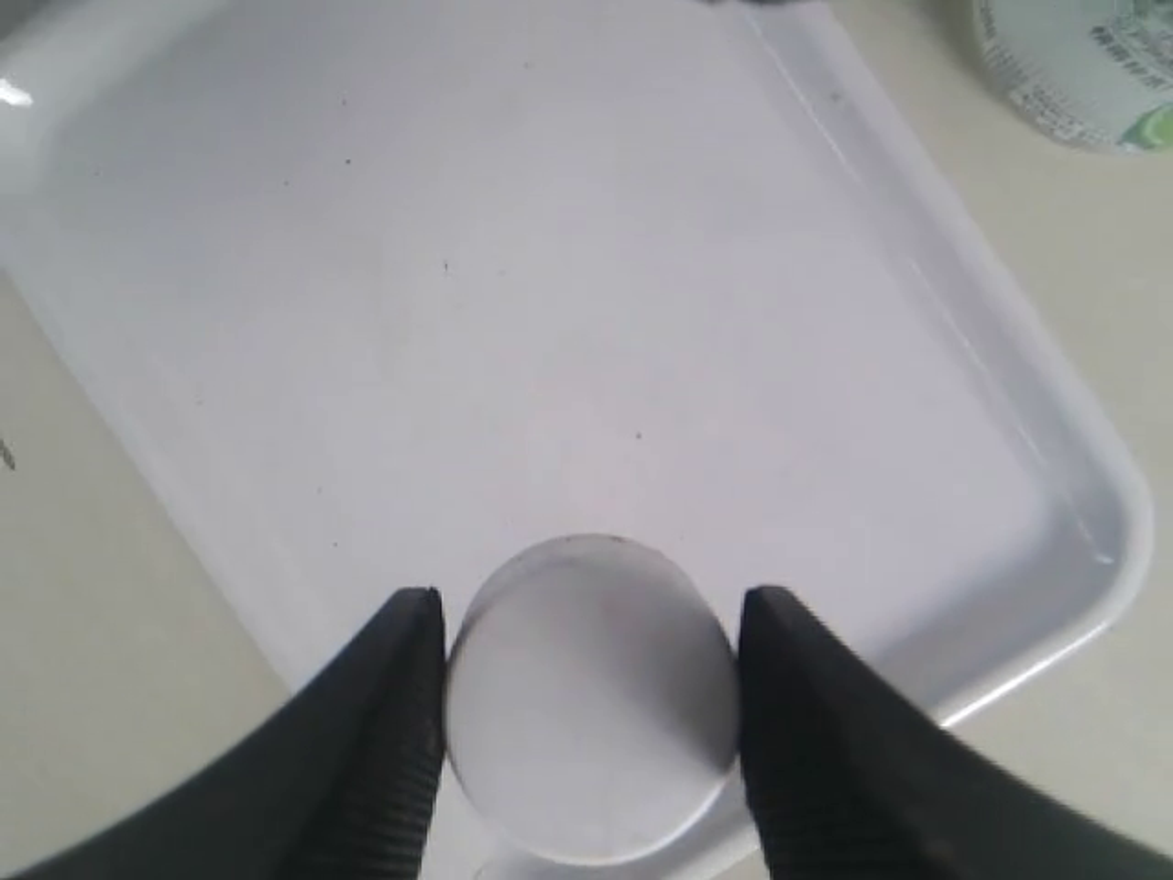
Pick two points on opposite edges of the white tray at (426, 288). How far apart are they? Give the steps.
Real size ≈ 24.5 cm
Opposite edges: (54, 339), (1069, 368)
Apparent size = √((1069 − 54)² + (368 − 339)²) = 1015 px
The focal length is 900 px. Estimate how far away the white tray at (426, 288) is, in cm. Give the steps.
Depth = focal length × real size / apparent size = 900 × 24.5 / 1015 = 21.7 cm
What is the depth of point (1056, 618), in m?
0.210
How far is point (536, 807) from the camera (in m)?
0.070
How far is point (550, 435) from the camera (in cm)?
22.2
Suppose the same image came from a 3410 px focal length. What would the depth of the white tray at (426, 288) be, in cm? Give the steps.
Depth = focal length × real size / apparent size = 3410 × 24.5 / 1015 = 82.3 cm
